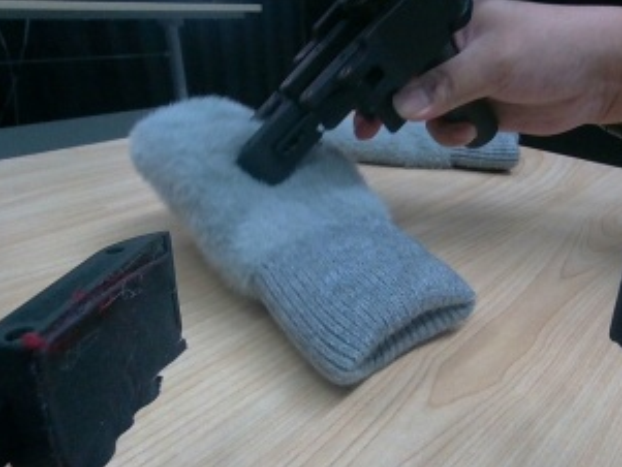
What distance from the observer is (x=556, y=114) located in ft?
0.74

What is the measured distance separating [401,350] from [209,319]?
0.09 meters

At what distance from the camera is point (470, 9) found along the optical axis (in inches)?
7.59

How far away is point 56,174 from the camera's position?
16.61 inches

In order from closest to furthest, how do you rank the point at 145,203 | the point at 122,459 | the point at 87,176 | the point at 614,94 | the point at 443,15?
the point at 122,459 → the point at 443,15 → the point at 614,94 → the point at 145,203 → the point at 87,176

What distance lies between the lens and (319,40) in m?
0.24

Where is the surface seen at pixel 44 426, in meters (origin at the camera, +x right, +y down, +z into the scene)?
(-0.034, 0.025, 0.060)

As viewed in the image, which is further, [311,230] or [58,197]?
[58,197]

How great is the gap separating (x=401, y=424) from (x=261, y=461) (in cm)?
5.0

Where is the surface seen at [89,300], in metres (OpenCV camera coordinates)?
(-0.032, 0.010, 0.067)

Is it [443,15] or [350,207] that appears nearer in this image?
[443,15]

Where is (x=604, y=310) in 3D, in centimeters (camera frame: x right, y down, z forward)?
(14.6, 3.9, 20.9)

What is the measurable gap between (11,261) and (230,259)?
15.8 cm

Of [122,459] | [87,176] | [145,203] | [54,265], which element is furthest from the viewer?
[87,176]

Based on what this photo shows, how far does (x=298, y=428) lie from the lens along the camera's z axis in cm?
15.8

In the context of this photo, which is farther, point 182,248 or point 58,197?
point 58,197

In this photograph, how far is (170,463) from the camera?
14.9cm

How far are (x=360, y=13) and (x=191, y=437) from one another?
19.7cm

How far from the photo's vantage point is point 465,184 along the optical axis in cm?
37.2

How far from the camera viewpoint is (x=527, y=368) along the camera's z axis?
177 millimetres

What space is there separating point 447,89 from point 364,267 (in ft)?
0.31

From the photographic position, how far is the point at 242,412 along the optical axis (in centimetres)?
16.7

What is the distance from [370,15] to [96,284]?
187mm
